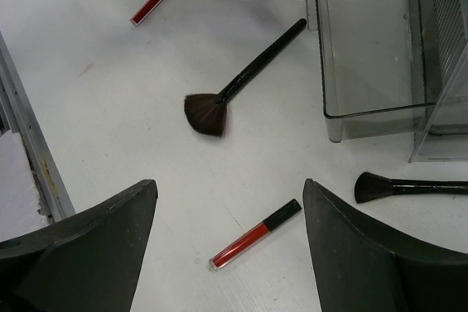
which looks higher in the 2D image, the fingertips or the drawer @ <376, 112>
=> the drawer @ <376, 112>
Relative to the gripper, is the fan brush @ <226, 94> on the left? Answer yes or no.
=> yes
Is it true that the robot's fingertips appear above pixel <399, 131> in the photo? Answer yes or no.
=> no
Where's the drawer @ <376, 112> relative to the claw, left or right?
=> right
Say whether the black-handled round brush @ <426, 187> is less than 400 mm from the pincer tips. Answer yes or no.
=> yes
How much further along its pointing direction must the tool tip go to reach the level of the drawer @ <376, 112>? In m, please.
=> 0.095 m
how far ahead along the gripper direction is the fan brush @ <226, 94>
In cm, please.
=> 21.5 cm
